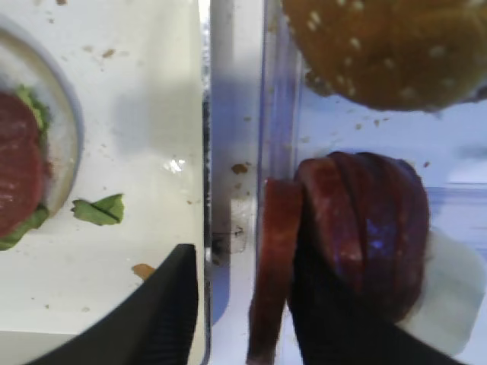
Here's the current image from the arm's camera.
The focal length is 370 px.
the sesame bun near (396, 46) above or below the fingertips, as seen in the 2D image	above
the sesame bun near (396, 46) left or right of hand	right
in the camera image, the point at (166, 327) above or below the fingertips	below
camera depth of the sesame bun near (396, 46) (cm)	7.5
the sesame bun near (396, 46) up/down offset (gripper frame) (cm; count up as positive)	7.0
